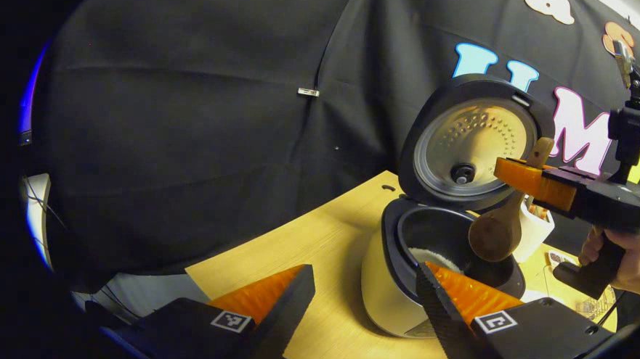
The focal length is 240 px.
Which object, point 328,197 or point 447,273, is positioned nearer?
point 447,273

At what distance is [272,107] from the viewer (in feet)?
2.621

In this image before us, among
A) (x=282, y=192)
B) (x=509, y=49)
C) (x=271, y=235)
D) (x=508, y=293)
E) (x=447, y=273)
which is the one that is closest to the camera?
(x=447, y=273)

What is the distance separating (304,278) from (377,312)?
7.60 inches

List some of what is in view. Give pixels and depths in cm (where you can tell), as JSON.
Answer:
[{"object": "open dark round rice cooker", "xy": [442, 244], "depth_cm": 38.1}, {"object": "brown wooden spoon", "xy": [498, 231]}, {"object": "desk", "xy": [333, 256], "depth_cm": 43.1}]

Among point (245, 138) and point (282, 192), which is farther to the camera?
point (282, 192)

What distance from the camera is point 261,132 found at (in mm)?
822

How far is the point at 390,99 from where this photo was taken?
2.704ft

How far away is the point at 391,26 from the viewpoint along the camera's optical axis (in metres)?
0.712

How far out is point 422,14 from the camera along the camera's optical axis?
2.099 feet

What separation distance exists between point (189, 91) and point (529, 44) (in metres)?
1.164

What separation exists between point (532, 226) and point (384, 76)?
798 millimetres

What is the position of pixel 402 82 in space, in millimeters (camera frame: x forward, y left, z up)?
(778, -304, 425)

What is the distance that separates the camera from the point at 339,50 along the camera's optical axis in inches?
33.09

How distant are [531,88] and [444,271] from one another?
873 millimetres

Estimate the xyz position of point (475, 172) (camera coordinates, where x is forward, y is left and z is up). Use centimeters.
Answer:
(32.4, -25.7, 0.8)

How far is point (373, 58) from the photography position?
813 mm

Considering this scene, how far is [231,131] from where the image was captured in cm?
72.0
